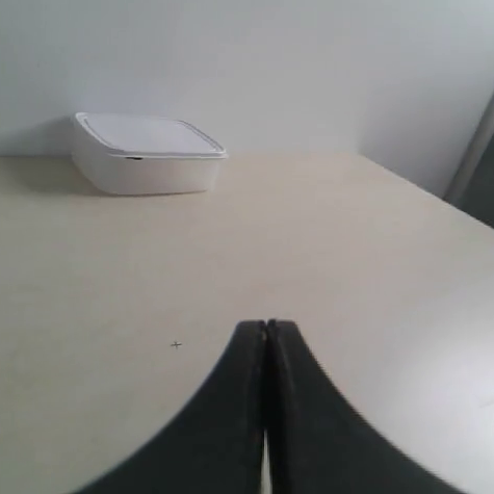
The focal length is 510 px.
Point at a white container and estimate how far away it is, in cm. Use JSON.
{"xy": [129, 155], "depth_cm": 60.8}
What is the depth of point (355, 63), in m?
0.992
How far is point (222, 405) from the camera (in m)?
0.080
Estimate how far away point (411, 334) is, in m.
0.551
